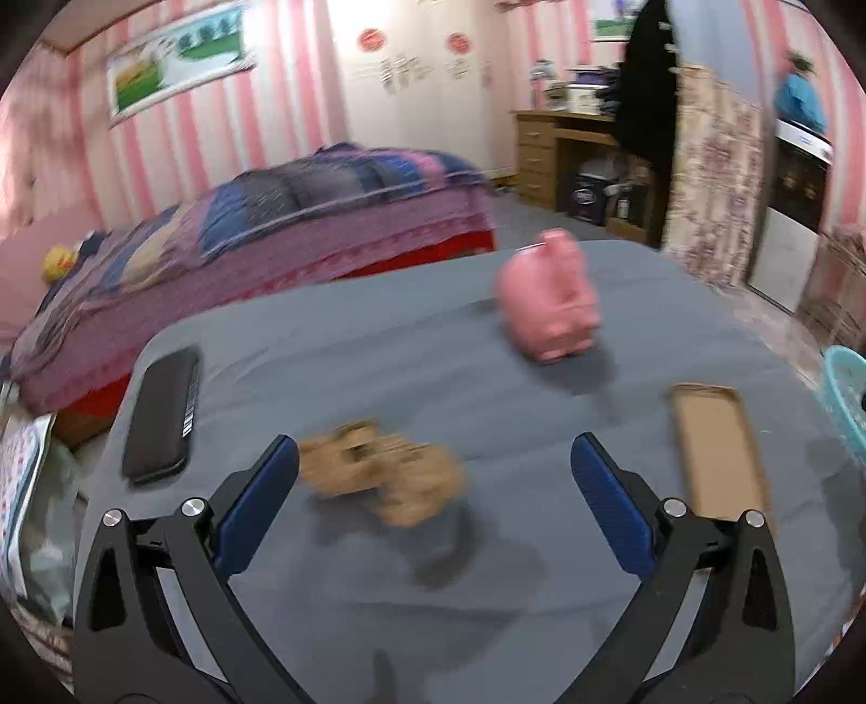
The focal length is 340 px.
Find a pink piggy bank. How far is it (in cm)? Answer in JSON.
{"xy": [548, 299], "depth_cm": 22.9}
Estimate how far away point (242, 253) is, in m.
0.852
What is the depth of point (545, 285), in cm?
23.1
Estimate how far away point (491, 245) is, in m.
1.300
